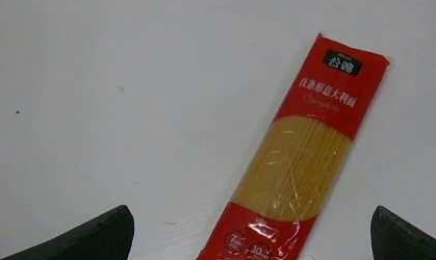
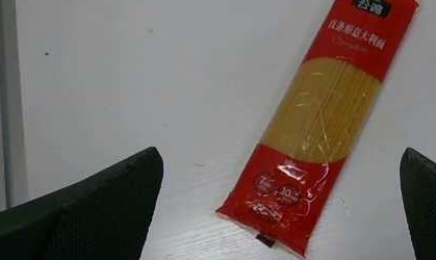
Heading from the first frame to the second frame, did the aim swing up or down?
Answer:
down
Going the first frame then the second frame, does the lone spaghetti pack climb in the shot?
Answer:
yes
